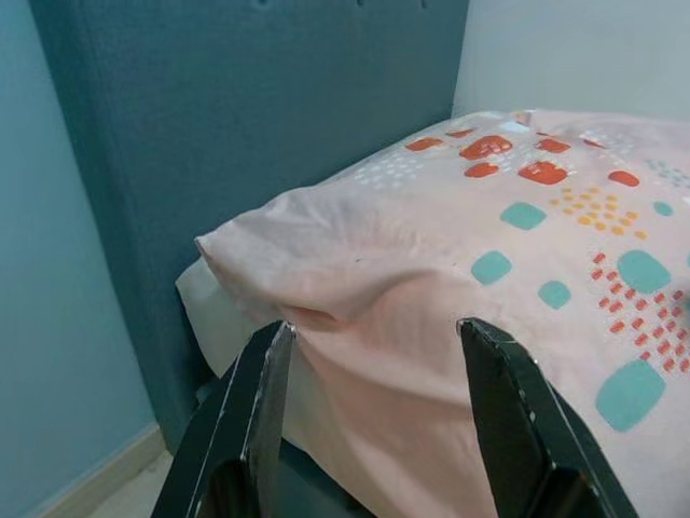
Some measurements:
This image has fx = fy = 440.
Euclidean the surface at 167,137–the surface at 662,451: 19 inches
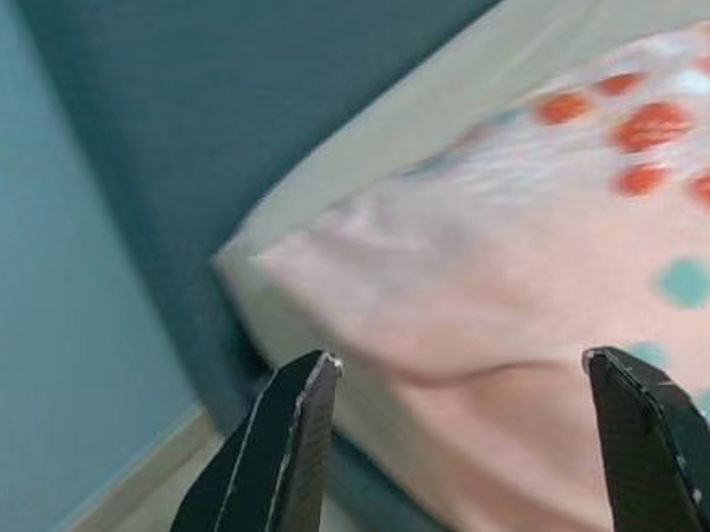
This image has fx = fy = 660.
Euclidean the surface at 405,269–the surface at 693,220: 6 inches
